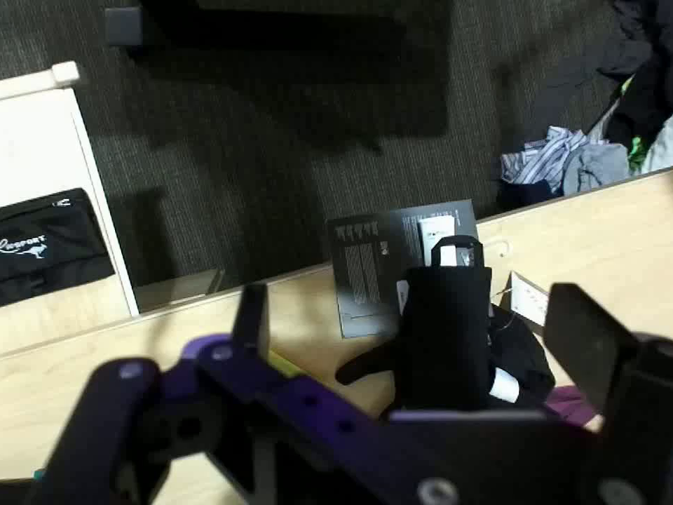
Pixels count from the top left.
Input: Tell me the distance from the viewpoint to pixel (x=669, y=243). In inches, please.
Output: 23.9 in.
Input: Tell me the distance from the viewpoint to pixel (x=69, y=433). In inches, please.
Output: 3.5 in.
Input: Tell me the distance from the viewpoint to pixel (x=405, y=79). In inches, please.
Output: 51.0 in.
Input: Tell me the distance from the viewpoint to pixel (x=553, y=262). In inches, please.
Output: 23.3 in.
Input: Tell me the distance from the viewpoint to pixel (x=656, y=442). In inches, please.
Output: 3.3 in.
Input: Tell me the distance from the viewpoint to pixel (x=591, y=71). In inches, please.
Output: 53.0 in.
